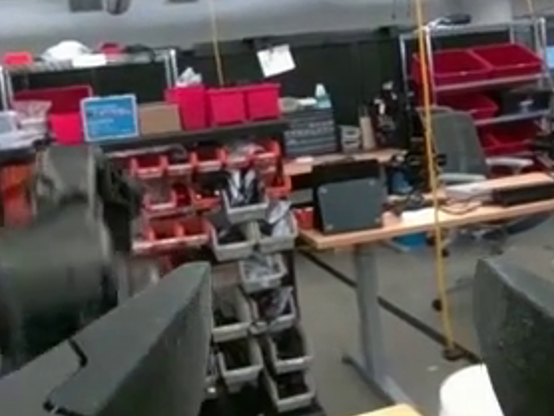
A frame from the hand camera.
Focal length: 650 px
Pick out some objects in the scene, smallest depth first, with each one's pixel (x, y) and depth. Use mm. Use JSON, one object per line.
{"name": "cardboard box", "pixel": [154, 118], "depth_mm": 2228}
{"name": "red storage bin", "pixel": [190, 100], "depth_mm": 2245}
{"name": "red storage bin", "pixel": [226, 106], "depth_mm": 2273}
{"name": "red storage bin", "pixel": [262, 100], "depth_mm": 2319}
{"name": "gray storage bin", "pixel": [283, 401], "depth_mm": 2321}
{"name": "red storage bin", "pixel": [479, 106], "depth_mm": 4992}
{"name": "red storage bin", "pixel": [449, 66], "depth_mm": 5009}
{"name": "red storage bin", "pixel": [503, 60], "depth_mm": 5081}

